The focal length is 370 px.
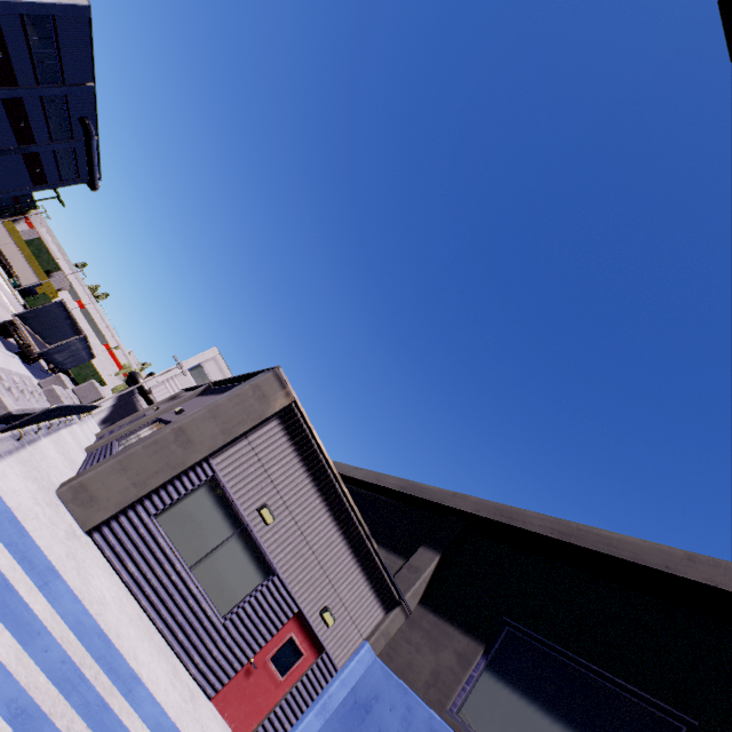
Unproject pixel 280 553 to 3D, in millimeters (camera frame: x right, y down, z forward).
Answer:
(-2174, 4770, 9336)

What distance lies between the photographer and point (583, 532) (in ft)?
32.6

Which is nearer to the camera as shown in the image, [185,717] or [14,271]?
[185,717]

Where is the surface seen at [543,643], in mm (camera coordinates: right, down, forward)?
(4309, 6720, 8867)

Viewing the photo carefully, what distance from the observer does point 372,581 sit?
424 inches

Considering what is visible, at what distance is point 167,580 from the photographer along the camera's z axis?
311 inches

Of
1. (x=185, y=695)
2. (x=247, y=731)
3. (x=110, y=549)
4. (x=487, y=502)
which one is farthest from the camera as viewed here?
(x=487, y=502)

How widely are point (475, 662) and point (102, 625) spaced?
840 cm

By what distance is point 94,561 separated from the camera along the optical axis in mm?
6609

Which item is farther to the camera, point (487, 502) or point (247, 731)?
point (487, 502)

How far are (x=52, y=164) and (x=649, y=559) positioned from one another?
58.2m

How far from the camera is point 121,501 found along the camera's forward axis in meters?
7.41

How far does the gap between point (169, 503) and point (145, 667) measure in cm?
302

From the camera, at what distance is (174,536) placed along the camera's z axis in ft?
26.8

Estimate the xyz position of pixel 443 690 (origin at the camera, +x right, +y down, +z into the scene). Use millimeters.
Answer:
(1865, 7835, 8844)

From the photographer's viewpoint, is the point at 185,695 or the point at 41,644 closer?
the point at 41,644

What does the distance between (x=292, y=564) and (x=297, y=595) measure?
0.82 meters

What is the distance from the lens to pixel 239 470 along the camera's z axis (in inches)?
352

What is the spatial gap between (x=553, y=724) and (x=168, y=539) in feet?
29.2

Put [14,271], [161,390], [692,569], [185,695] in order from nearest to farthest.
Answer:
[185,695] → [692,569] → [161,390] → [14,271]

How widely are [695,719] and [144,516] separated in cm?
1117

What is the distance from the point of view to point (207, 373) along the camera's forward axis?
144 ft

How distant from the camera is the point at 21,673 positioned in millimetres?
4027
